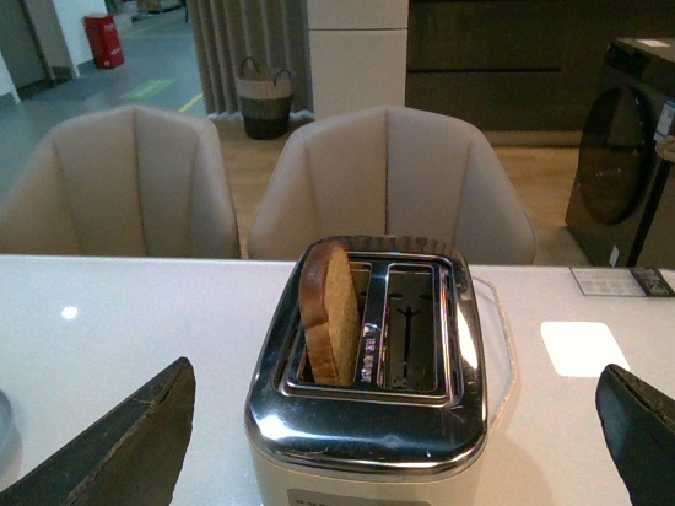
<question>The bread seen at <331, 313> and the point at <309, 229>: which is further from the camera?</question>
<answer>the point at <309, 229></answer>
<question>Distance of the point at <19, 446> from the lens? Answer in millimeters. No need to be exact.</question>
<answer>about 498 millimetres</answer>
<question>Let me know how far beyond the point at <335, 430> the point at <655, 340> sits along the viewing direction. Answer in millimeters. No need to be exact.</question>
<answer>about 333 millimetres</answer>
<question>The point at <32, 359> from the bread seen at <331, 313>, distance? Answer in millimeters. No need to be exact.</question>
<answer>about 473 millimetres</answer>
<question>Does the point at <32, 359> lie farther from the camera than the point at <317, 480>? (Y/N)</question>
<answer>Y</answer>
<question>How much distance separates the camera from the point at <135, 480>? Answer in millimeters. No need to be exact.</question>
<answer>about 77 millimetres</answer>
